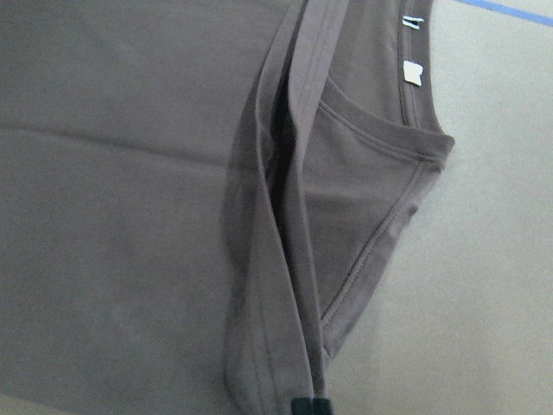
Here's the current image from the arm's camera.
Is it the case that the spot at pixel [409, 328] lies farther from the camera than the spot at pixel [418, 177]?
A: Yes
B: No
B: No
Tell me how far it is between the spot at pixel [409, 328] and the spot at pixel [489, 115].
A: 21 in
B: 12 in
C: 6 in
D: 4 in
C: 6 in
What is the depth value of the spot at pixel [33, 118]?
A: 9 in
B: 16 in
A: 9 in
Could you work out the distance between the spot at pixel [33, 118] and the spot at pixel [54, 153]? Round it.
1 in
